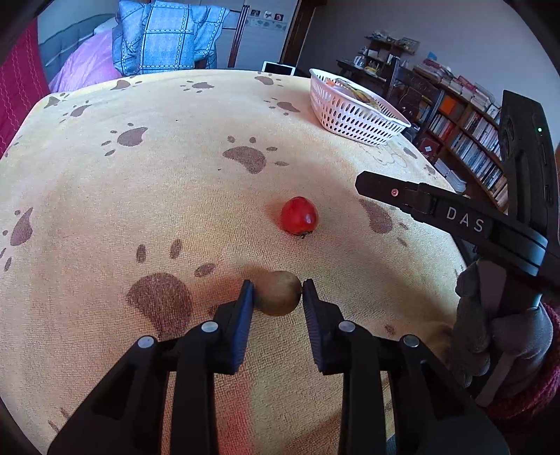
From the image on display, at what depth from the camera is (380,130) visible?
0.880 feet

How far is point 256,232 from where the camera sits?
16.0 centimetres

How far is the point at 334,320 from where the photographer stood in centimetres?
8.4

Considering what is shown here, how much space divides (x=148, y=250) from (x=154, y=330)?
0.05 meters

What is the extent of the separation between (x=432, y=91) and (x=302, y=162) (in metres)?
1.27

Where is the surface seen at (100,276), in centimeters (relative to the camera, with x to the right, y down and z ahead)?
(-11.7, 3.0, 10.4)

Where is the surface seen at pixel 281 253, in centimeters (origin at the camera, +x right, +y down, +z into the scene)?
(0.2, 1.6, 15.5)

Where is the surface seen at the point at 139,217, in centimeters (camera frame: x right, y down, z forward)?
(-10.5, -1.0, 13.9)

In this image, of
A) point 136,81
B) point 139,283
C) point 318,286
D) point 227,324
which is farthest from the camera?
point 136,81

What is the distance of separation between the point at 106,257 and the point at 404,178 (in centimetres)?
37.7

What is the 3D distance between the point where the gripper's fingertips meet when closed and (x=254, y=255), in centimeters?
3.0

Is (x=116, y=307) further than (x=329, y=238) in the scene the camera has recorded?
No

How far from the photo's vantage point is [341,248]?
0.17 meters

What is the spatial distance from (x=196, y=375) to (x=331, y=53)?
14.543ft

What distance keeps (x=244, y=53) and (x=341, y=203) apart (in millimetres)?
3813

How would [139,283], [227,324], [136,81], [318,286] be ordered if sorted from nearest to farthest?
[227,324] < [139,283] < [318,286] < [136,81]

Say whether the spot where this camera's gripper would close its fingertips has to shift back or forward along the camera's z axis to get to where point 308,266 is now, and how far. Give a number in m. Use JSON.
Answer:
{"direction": "forward", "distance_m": 0.024}

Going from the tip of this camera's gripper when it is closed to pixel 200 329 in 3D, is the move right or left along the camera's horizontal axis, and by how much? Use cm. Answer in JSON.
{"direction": "left", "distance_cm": 3.1}

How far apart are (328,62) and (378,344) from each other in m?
4.37

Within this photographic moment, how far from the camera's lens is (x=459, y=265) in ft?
0.69

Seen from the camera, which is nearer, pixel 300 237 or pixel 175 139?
pixel 300 237

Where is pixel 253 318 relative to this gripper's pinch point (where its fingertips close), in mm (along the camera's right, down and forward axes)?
(-15, 18, -7)

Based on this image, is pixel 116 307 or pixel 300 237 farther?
pixel 300 237

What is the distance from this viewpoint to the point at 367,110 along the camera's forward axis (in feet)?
0.77

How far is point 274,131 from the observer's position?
258mm

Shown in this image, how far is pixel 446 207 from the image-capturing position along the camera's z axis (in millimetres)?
80

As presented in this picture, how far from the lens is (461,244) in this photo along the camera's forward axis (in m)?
0.23
